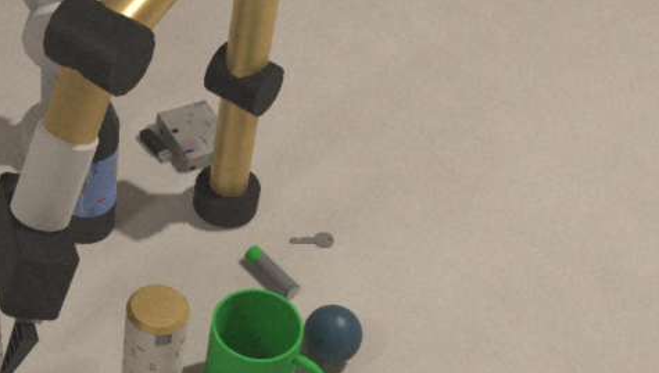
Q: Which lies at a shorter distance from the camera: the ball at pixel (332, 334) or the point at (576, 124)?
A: The ball at pixel (332, 334)
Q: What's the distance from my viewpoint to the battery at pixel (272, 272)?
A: 119.0 centimetres
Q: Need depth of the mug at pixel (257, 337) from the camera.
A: 111.5 centimetres
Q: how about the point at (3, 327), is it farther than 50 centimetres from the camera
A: Yes
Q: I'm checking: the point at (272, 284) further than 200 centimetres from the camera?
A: No
